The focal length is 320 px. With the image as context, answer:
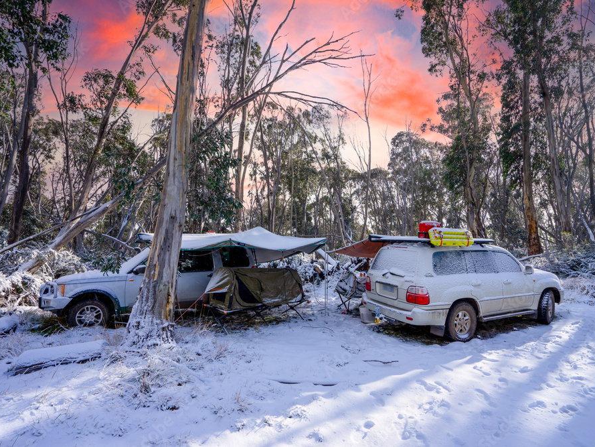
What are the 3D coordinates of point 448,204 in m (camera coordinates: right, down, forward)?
(13.89, -1.78, 28.63)

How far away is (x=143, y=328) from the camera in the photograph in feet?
15.5

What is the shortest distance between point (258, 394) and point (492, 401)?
2445 mm

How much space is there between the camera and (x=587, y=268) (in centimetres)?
1120

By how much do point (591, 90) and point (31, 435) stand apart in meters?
25.7

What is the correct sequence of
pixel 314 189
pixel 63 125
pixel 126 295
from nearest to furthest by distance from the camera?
1. pixel 126 295
2. pixel 63 125
3. pixel 314 189

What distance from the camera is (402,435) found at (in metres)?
2.72

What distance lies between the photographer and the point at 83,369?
3.86m

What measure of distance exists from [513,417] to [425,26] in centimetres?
1991

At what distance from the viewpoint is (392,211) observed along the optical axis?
28.9 metres

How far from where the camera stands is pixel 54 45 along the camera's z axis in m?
9.09

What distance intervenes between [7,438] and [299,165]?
82.7 feet

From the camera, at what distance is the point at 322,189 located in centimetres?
3463

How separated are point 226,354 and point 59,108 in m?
16.9

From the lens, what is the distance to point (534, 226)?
47.8ft

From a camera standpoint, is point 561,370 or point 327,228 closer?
point 561,370

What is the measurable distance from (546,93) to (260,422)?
19509 millimetres

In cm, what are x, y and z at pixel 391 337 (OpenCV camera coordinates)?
(169, 203, 561)

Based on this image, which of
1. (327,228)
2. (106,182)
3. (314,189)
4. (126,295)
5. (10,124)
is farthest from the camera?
(327,228)

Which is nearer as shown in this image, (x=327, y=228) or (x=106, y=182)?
(x=106, y=182)

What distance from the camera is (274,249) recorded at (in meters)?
6.50

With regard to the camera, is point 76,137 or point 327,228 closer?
point 76,137

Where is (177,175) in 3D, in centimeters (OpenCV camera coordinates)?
(-199, -80, 536)
